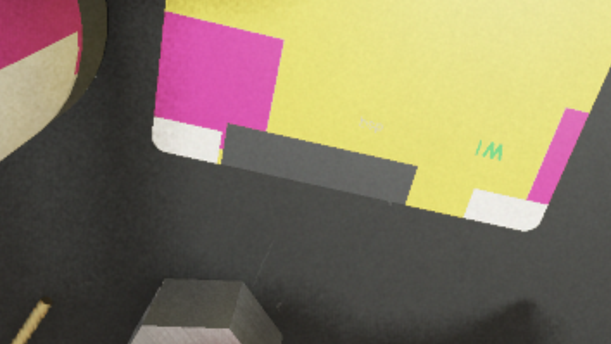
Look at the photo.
Which would the camera see as farther away: the surface at column 356, row 308 or the card at pixel column 377, row 54? I'd go with the surface at column 356, row 308.
Which would the camera see as farther away: the surface at column 566, row 282 or the surface at column 163, row 6? I'd go with the surface at column 566, row 282.
i need the depth for the surface at column 168, row 168 Approximately 127 millimetres.
